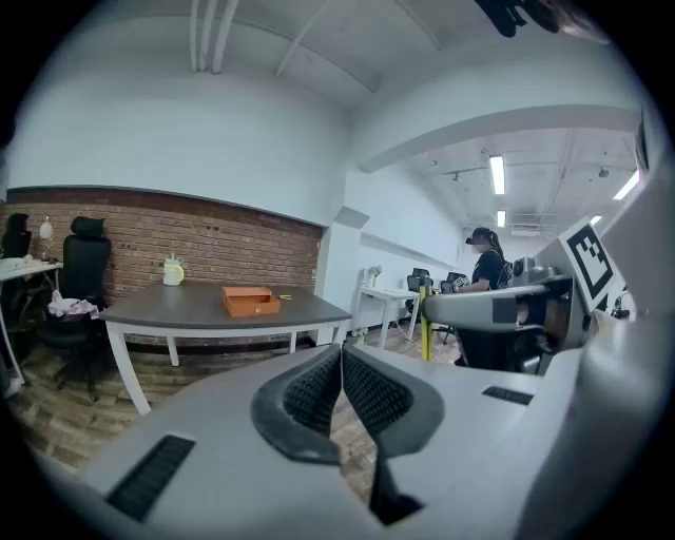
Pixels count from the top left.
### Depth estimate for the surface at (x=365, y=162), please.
about 152 cm

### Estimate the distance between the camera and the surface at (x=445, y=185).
about 305 cm

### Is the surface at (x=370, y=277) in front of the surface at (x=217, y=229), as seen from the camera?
no

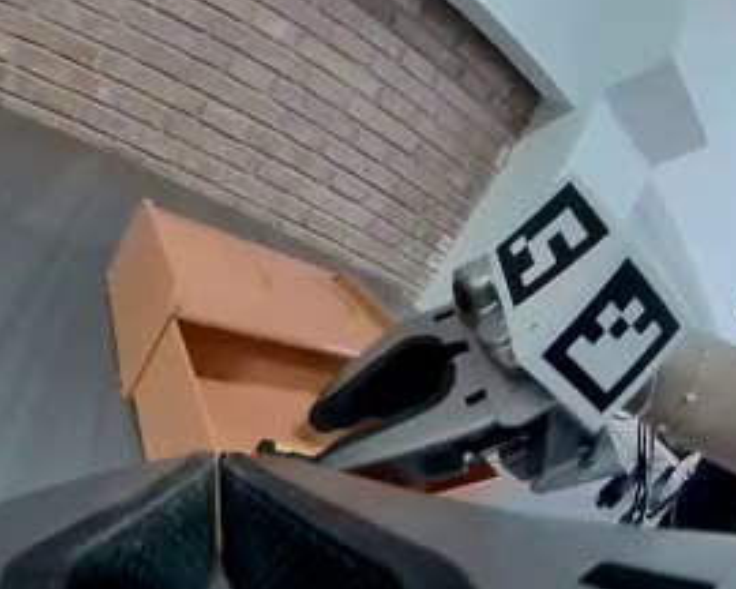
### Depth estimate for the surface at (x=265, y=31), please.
about 77 cm

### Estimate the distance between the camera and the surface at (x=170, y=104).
about 75 cm

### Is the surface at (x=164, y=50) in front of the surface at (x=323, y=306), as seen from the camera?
no

